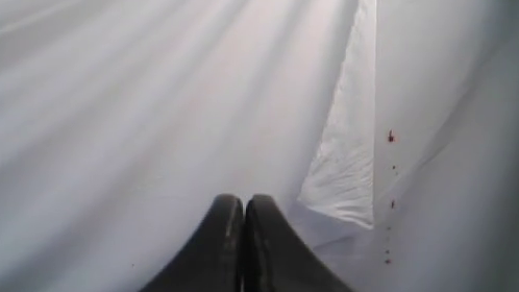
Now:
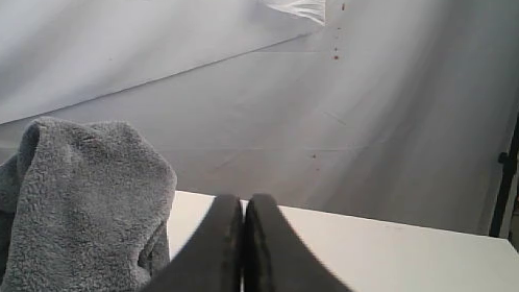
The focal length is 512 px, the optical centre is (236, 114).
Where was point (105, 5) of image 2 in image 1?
[130, 205]
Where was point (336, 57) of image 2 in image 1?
[388, 261]
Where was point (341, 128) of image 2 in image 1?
out of view
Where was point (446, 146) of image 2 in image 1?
out of view
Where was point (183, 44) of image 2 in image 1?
hidden
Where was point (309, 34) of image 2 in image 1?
[355, 236]
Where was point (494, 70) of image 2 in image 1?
out of view
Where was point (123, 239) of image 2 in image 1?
out of view
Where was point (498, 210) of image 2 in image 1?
out of view
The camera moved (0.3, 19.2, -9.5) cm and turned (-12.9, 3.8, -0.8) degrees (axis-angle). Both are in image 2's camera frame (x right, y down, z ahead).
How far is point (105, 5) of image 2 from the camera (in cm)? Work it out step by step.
In image 1: (130, 205)
Lens distortion: small
Corrected for the turn = (130, 205) rotated by (12.9, -3.8, 0.8) degrees = (95, 88)
Disparity in y = 88 - 5 = 83 px
Pixels from centre = 88 - 114 = -26 px
Depth = (focal length × move down - pixels from centre × move ahead) / disparity = (512 × 19.2 - (-26) × (-9.5)) / 83 = (9830.4 - 247) / 83 = 9583.4 / 83 = 115.5 cm
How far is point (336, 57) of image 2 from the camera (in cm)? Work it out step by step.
In image 1: (388, 261)
Lens distortion: small
Corrected for the turn = (388, 261) rotated by (12.9, -3.8, 0.8) degrees = (345, 142)
Disparity in y = 142 - 57 = 85 px
Pixels from centre = 142 - 114 = 28 px
Depth = (focal length × move down - pixels from centre × move ahead) / disparity = (512 × 19.2 - 28 × (-9.5)) / 85 = (9830.4 - (-266)) / 85 = 10096.4 / 85 = 118.8 cm
